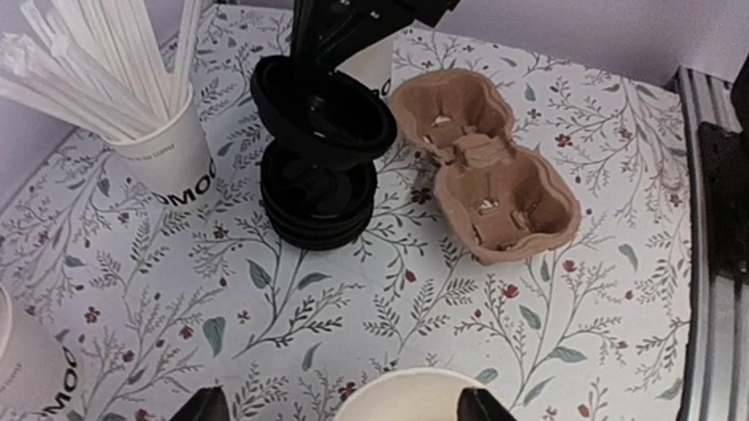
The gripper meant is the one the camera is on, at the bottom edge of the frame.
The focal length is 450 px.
Fingertips to the cup carrier at (483, 163), what's the distance? Answer: roughly 11.6 in
